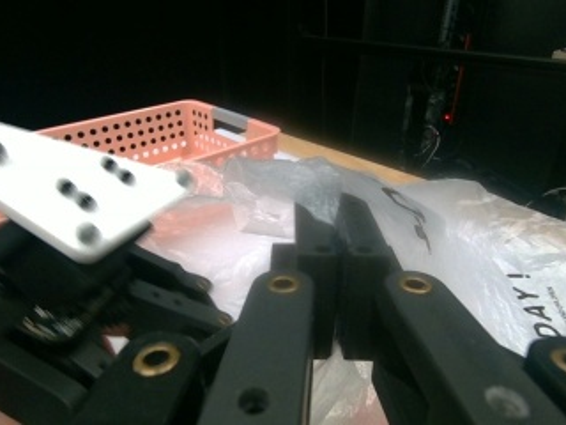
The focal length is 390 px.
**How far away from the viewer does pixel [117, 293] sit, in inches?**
Around 6.4 inches.

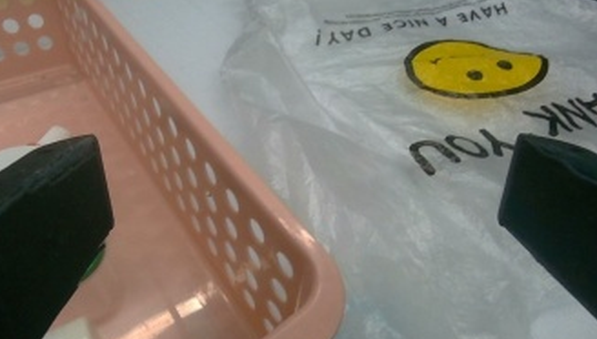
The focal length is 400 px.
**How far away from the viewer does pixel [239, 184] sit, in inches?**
Around 5.0 inches.

